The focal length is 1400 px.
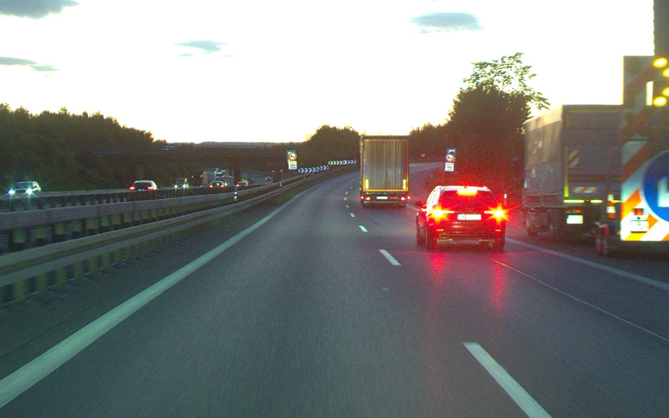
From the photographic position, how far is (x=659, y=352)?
41.6 feet

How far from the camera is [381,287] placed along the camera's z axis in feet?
65.6

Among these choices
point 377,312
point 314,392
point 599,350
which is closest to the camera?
point 314,392

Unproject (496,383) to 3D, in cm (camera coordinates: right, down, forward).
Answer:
(123, 131, 1064)

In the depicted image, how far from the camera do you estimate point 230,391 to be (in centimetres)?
1020

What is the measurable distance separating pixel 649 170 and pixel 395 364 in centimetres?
1650

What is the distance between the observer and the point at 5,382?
10.6 m

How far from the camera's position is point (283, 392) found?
10350 millimetres

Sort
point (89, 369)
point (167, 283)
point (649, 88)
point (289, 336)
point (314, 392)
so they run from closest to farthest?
1. point (314, 392)
2. point (89, 369)
3. point (289, 336)
4. point (167, 283)
5. point (649, 88)

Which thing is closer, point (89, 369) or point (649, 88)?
point (89, 369)

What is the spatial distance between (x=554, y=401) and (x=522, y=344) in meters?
3.49

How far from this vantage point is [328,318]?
15.5m

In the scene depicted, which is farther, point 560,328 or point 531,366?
point 560,328

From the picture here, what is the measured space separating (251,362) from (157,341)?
168 cm

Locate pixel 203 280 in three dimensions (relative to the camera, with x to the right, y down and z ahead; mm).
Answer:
(-1984, 1078, 21241)

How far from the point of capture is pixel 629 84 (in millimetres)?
27226

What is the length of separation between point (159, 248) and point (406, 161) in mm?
47728

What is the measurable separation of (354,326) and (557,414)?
5.72 m

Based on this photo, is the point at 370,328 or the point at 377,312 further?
the point at 377,312

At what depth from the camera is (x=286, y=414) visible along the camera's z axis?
9.24m

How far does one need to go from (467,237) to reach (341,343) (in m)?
17.3

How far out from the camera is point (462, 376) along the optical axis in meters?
11.0

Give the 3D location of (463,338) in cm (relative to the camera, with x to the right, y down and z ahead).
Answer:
(125, 125, 1366)
